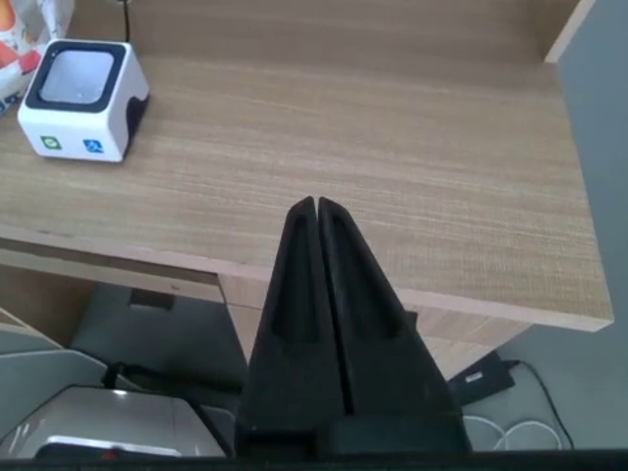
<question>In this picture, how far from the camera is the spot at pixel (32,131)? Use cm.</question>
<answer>40.3</answer>
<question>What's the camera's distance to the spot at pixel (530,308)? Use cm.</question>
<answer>39.6</answer>
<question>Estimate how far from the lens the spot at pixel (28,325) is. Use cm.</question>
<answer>87.9</answer>
